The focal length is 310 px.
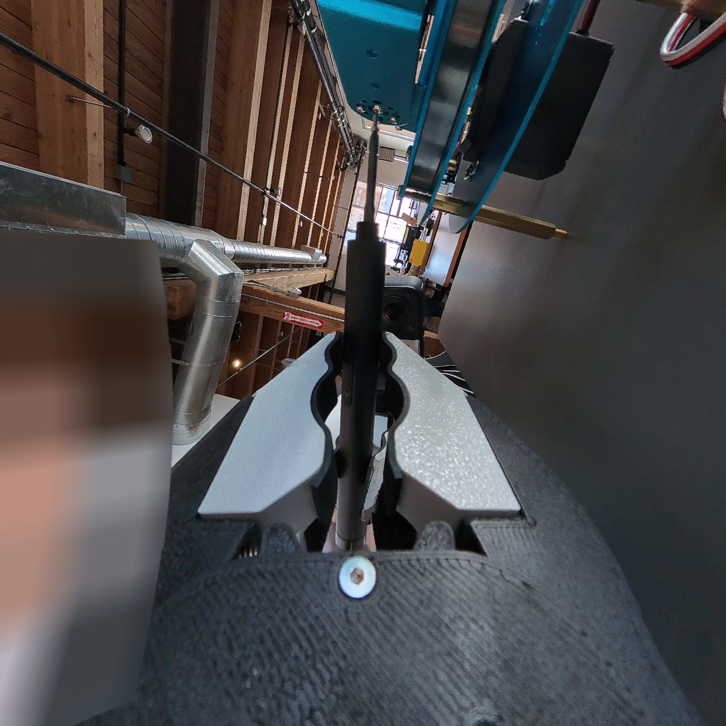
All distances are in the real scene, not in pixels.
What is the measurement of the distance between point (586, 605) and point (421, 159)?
12.3 centimetres

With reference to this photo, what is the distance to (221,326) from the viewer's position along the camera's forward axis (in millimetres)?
2745

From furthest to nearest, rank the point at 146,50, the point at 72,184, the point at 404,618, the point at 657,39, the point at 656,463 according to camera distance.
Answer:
the point at 146,50 → the point at 72,184 → the point at 657,39 → the point at 656,463 → the point at 404,618

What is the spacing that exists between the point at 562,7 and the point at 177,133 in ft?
12.445

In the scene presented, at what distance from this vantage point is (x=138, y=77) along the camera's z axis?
96.51 inches

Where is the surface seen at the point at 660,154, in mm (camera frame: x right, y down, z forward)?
(92, -65, 96)

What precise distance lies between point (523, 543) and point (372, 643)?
33mm

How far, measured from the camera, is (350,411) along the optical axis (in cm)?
14.1

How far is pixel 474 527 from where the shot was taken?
61 millimetres

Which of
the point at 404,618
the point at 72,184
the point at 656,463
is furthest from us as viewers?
the point at 72,184

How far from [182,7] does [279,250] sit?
8.404 ft

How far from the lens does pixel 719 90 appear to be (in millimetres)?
81

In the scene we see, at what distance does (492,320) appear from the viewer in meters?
0.198

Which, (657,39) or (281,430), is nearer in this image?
(281,430)

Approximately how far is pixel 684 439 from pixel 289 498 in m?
0.086

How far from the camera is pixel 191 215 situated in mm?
3003

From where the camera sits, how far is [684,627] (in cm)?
5.9

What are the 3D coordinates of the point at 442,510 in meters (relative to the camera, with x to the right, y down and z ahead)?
(0.017, 0.031, 0.065)

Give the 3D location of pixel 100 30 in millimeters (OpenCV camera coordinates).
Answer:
(-1546, -1952, 1808)

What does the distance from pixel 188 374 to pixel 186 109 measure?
235.8cm

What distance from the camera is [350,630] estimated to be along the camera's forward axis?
0.045 meters

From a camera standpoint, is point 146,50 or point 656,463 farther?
point 146,50

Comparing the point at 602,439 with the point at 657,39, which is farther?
the point at 657,39
